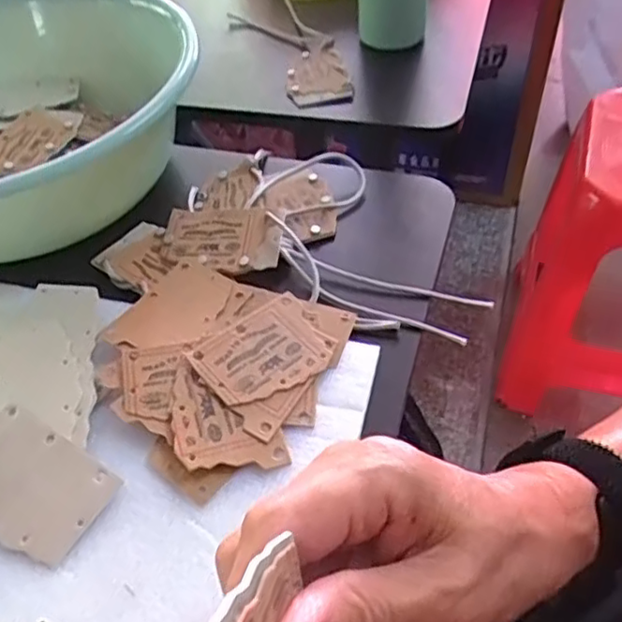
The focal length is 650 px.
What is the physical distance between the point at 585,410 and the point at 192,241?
0.930 m

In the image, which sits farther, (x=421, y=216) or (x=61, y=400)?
(x=421, y=216)

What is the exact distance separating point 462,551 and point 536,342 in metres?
0.969

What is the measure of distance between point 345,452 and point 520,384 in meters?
1.030

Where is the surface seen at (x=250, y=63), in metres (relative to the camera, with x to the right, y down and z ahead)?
(-0.063, -0.257, 0.674)

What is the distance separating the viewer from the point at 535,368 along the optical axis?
113.6cm

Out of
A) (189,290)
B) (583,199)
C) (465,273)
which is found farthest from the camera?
(465,273)

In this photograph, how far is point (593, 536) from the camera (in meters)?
0.232

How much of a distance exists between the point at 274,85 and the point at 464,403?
82.7 centimetres

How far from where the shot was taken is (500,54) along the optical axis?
4.696 ft

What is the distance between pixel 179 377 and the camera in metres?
0.363

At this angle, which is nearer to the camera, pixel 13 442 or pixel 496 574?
pixel 496 574

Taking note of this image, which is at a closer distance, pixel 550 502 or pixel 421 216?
pixel 550 502

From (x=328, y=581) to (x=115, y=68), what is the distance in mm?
536

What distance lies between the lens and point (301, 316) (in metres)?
0.396

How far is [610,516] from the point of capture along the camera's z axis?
237 millimetres

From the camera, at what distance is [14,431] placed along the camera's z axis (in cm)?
35.0

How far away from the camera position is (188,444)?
338 millimetres

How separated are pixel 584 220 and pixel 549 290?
0.146m

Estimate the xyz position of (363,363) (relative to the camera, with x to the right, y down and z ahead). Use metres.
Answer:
(0.031, 0.031, 0.381)

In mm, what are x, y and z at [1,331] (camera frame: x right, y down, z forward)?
(-189, 12, 395)

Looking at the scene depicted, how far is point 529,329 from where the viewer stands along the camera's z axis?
1.093 meters

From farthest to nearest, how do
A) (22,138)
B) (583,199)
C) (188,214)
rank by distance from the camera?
(583,199) → (22,138) → (188,214)
